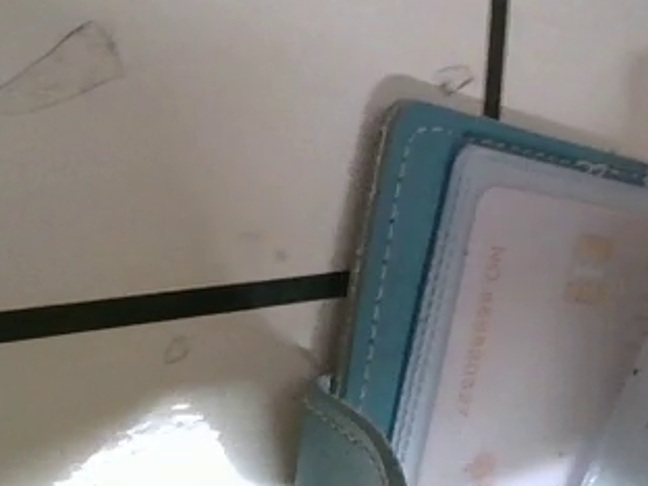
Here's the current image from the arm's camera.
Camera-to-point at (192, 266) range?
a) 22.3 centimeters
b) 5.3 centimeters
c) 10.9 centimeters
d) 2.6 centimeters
c)
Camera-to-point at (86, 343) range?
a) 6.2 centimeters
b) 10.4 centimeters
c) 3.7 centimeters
b)
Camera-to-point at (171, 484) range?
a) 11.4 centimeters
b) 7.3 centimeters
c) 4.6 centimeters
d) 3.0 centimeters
a)
